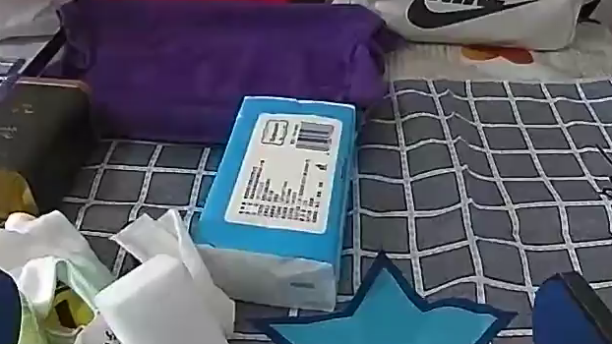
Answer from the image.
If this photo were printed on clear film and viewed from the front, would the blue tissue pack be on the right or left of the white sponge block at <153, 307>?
right
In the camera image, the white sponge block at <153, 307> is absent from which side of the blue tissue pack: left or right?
right
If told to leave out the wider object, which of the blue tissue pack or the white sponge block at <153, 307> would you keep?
the white sponge block
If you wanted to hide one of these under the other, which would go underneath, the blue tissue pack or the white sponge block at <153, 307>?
the white sponge block
